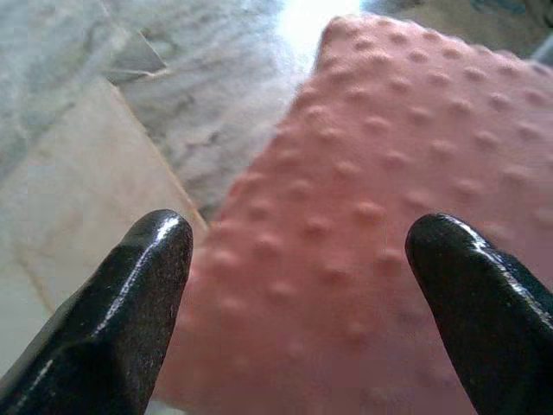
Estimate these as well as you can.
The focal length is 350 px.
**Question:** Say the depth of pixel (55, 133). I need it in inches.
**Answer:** 19.8 inches

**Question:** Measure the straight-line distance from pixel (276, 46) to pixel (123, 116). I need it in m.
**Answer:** 0.352 meters

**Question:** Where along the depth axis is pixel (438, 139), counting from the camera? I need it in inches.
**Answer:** 5.9 inches

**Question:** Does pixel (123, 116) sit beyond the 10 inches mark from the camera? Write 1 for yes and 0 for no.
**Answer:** 1

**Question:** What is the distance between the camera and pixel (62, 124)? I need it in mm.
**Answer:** 512 millimeters

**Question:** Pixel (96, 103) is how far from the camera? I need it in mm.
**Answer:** 545 millimeters

